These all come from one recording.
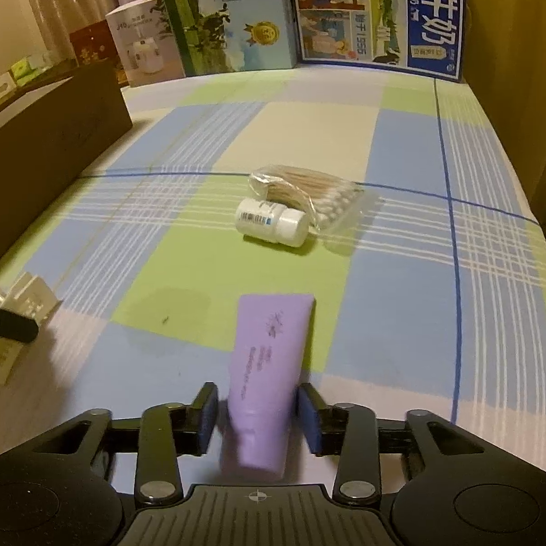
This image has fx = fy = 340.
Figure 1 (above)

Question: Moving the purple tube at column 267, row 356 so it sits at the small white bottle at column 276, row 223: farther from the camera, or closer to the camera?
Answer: Farther.

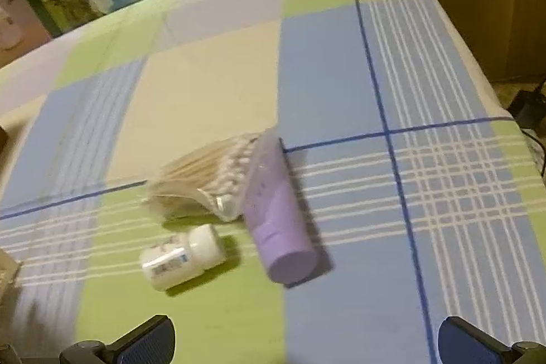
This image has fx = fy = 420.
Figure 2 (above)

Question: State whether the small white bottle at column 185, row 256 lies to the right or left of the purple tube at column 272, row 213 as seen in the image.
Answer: Left.

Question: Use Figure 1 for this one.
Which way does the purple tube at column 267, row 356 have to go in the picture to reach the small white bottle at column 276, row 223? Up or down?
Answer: Up.

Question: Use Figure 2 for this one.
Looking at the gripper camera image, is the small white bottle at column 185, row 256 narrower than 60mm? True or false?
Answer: True.

